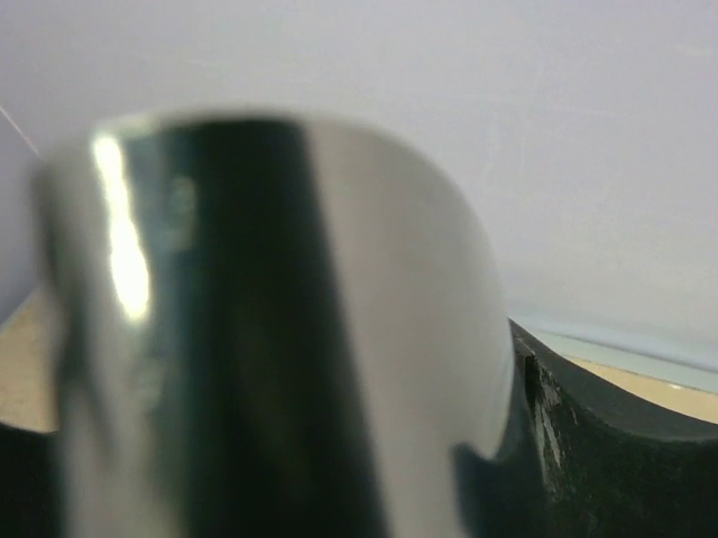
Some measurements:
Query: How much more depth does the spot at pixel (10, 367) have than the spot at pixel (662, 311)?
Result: Roughly 141 mm.
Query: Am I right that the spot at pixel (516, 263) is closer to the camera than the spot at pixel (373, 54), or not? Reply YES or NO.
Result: NO
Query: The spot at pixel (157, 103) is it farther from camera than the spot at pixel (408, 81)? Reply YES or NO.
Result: YES
